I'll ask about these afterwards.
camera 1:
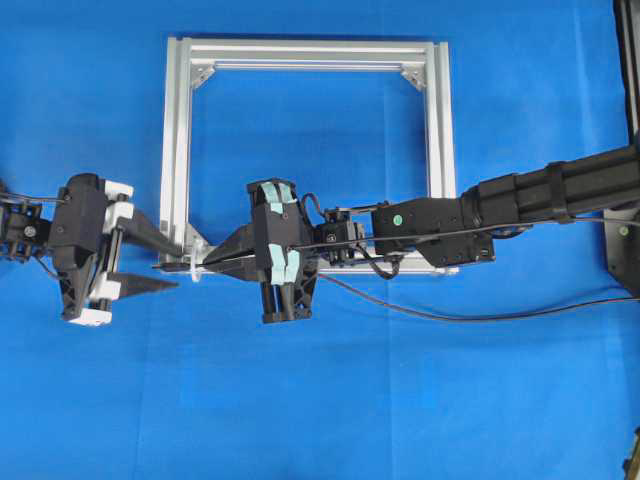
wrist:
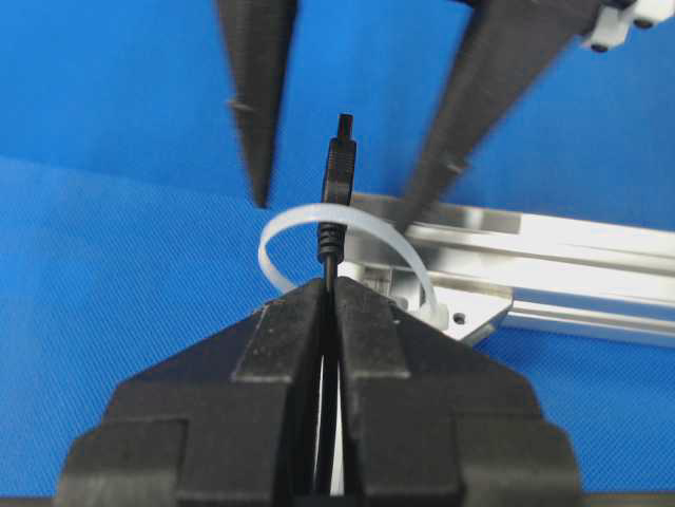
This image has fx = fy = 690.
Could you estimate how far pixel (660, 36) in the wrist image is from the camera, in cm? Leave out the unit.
32.3
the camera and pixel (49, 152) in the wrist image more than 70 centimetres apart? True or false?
false
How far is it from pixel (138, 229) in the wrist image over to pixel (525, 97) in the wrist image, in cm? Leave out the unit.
17.2
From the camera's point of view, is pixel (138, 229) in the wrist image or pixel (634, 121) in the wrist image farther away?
pixel (634, 121) in the wrist image
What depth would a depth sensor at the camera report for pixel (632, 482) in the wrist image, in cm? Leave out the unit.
20.8
